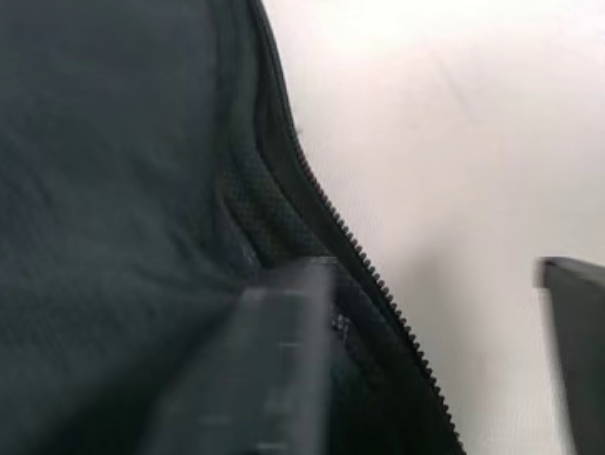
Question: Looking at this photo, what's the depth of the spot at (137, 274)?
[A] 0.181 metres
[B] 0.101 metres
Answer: B

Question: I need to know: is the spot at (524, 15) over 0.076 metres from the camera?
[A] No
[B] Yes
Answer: B

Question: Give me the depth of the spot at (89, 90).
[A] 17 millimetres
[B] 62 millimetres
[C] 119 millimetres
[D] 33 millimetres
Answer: C

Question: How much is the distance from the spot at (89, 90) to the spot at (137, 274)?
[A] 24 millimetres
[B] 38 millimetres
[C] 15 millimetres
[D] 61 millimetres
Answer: B

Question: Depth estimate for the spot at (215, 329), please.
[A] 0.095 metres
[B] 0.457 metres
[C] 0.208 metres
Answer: A

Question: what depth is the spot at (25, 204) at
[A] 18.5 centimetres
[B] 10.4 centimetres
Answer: B

